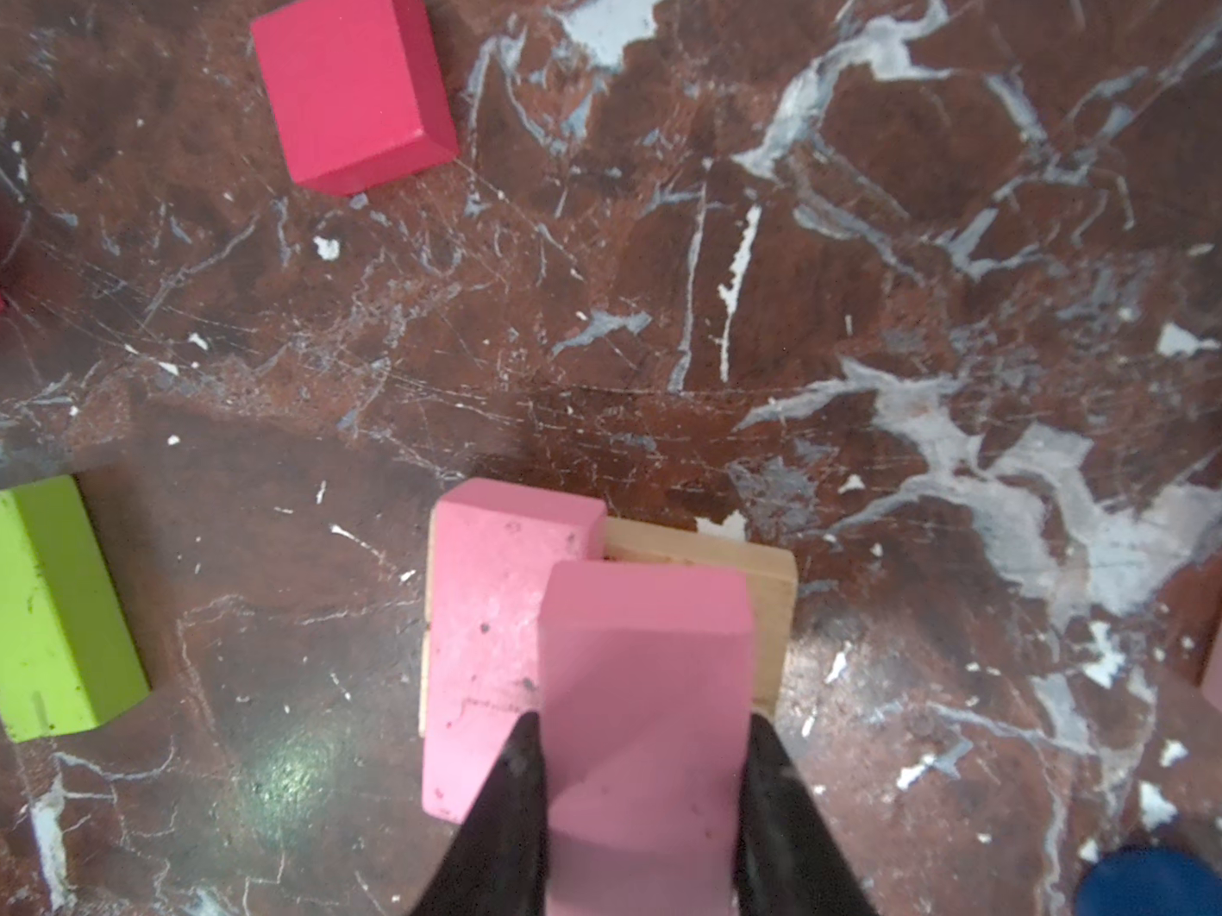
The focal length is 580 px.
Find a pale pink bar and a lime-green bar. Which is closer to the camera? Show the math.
Pale pink bar: at (648, 631), depth ~ 7.7 cm
Lime-green bar: at (15, 538), depth ~ 14.3 cm
Comparison: 7.7 < 14.3
Closer to the camera: pale pink bar
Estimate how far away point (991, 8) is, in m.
0.103
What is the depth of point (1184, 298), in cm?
10.4
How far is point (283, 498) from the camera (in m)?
0.145
